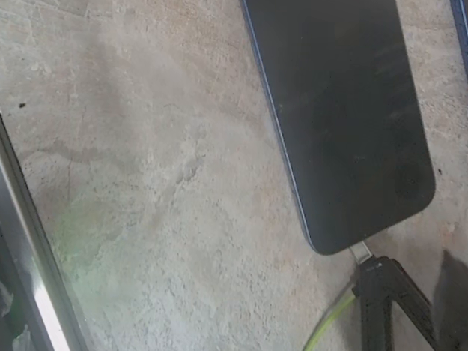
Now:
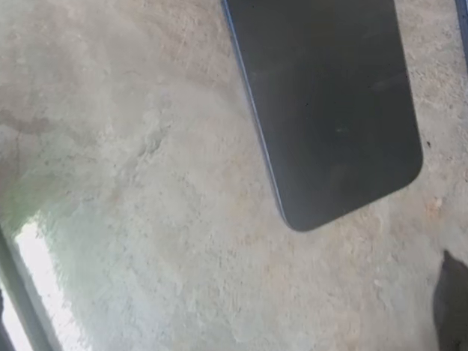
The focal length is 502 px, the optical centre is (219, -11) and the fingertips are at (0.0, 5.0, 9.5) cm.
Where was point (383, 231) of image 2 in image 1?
[401, 255]
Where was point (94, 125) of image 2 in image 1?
[137, 154]
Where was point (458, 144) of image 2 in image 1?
[467, 171]
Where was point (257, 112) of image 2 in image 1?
[283, 140]
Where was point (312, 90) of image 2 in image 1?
[332, 121]
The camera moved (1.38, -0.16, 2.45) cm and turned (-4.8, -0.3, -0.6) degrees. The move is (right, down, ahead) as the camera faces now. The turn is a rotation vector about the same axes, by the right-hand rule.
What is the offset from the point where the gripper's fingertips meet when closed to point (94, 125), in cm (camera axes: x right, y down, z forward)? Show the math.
Match in image 1: (137, 154)
Lens distortion: small
Corrected for the turn = (137, 154) rotated by (4.8, 0.3, 0.6) degrees = (140, 108)
Parallax in x = 140 - 94 = 46 px
Pixels from centre = 140 - 219 = -79 px
Depth = (focal length * move right - pixels from centre * move ahead) / parallax = (502 * 1.38 - (-79) * 2.45) / 46 = (692.76 - (-193.55)) / 46 = 886.31 / 46 = 19.3 cm
Right of the camera: about -4.8 cm
Down from the camera: about 4.9 cm
From the fingertips = (right, down, depth) - fingertips = (-4.8, 4.9, 19.3) - (0.0, 5.0, 9.5) = (-4.8, -0.1, 9.8) cm
Between the fingers? no
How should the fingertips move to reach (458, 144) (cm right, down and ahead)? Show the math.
Match in image 1: (467, 171)
Lens distortion: small, but non-square pixels can throw off triangulation
Depth: about 23.4 cm
Right of the camera: about 11.2 cm
Down from the camera: about 6.7 cm
From the fingertips = (right, down, depth) - fingertips = (11.2, 6.7, 23.4) - (0.0, 5.0, 9.5) = (11.2, 1.7, 13.9) cm
Between the fingers? no
